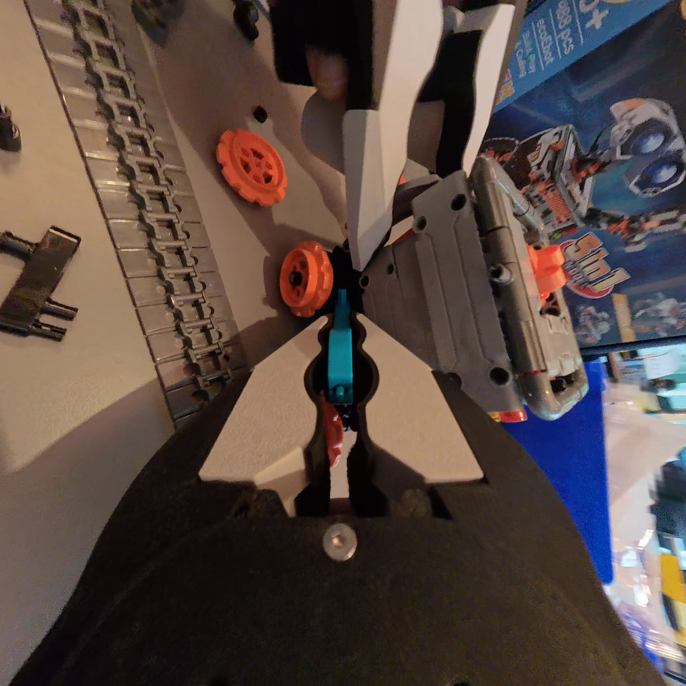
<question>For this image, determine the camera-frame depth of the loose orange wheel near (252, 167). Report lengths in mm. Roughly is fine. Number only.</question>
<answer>156</answer>
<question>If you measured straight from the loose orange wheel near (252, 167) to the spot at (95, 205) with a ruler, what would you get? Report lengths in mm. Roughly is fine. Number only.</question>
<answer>76</answer>
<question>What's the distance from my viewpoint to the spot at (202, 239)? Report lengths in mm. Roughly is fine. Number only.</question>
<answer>140</answer>
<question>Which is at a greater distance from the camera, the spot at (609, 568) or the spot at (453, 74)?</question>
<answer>spot at (609, 568)</answer>
